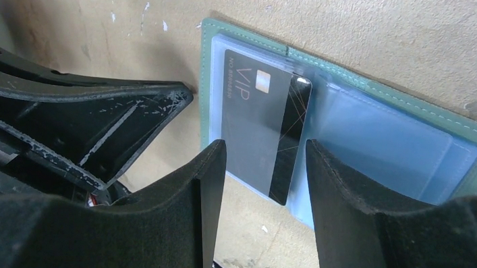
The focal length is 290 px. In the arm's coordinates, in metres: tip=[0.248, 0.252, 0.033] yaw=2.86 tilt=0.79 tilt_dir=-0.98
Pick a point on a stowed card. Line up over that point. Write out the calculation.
Stowed card: pixel (266, 93)
Going straight down, the gripper lands at: (278, 136)
Error right in the image: about -0.008 m
Error up in the image: about 0.023 m
Image right, in the arm's axes = (cos(yaw), sin(yaw)) = (cos(2.86), sin(2.86)) = (-0.961, 0.278)
Image up, in the arm's axes = (-sin(yaw), cos(yaw)) = (-0.278, -0.961)
Move = error right * image right + error up * image up = -0.008 * (-0.961, 0.278) + 0.023 * (-0.278, -0.961) = (0.001, -0.024) m
Target = tip + move = (0.248, 0.252) + (0.001, -0.024) = (0.249, 0.228) m
Distance to move = sqrt(0.001^2 + (-0.024)^2) = 0.024 m
Already lined up (within 0.02 m)? 0.024 >= 0.02, so no
